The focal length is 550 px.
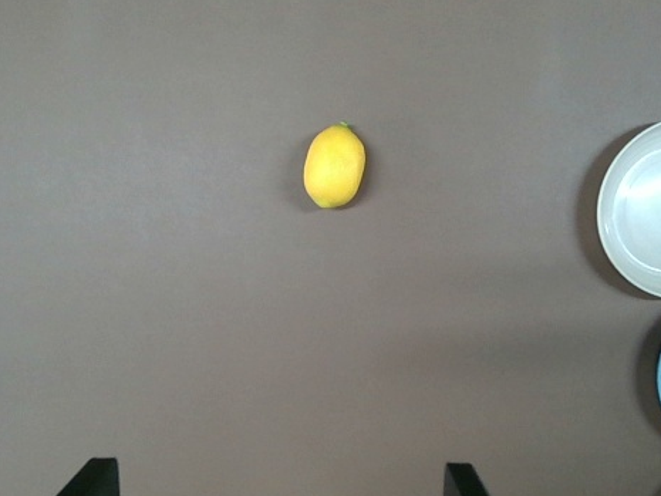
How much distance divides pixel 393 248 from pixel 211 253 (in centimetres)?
20.8

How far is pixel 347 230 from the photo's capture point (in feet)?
2.06

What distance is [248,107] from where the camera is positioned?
2.048ft

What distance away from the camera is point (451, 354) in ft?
2.08

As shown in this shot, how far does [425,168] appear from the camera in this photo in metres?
0.63

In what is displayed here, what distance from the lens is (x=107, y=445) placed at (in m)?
0.64

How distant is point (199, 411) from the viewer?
63.9cm

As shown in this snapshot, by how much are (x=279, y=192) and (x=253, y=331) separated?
0.16 meters

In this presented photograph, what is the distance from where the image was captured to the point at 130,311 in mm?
634

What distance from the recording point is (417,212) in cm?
62.8

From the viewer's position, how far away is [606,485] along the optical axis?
63.8 centimetres

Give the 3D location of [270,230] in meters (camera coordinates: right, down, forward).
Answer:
(-0.068, -0.019, 0.630)

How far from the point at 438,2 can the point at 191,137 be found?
31.0 centimetres

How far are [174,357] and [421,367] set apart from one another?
0.29 m

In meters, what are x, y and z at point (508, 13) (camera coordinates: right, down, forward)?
(0.193, -0.254, 0.617)

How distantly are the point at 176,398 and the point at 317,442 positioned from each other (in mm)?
175

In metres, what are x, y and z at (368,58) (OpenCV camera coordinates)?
(0.042, -0.208, 0.621)

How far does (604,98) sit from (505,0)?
0.502 ft
